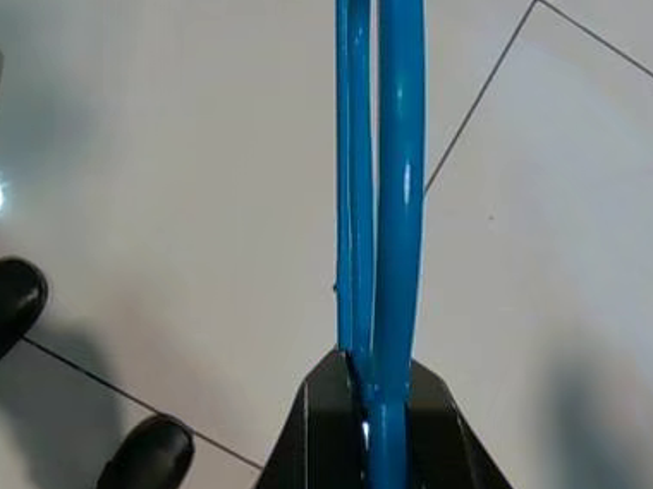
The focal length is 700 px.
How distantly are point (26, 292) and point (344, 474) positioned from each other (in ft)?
2.085

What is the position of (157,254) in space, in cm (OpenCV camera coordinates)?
(-16.9, 1.0, 68.1)

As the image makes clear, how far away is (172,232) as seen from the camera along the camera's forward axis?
68.4 cm

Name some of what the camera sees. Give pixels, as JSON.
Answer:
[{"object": "thin blue plastic hanger", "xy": [378, 134]}]

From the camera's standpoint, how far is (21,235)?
657mm

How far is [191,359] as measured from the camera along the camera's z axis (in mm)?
674

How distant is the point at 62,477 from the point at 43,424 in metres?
0.055

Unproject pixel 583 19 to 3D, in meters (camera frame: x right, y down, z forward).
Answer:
(0.292, -0.257, 0.816)

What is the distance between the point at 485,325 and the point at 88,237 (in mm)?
424

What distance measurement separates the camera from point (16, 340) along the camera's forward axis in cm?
64.3

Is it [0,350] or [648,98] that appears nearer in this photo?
[0,350]

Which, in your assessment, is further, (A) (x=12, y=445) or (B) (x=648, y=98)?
(B) (x=648, y=98)

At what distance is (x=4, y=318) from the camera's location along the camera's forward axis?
0.628 m

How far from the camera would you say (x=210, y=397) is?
673mm

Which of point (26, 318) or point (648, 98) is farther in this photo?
point (648, 98)

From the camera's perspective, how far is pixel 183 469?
66.0 cm

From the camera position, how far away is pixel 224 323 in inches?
26.95
